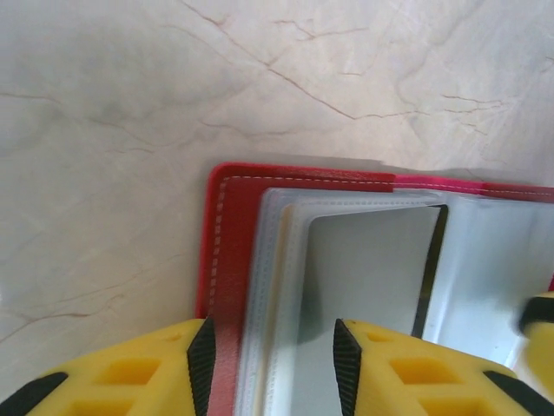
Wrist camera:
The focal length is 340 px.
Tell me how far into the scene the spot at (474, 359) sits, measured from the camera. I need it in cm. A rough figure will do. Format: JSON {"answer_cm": 7}
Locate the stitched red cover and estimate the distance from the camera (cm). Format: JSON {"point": [227, 260], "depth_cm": 9}
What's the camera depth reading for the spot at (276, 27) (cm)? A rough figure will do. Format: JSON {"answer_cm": 8}
